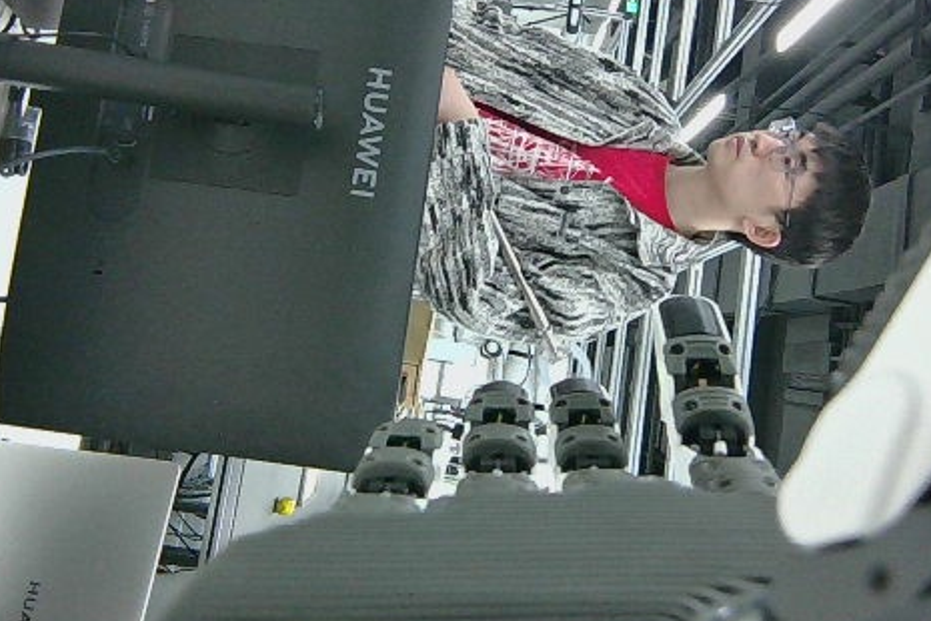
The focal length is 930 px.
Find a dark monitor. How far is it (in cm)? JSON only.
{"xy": [211, 285], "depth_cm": 72.7}
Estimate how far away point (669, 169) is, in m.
1.51
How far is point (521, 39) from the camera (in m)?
1.52
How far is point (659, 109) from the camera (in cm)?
155.0
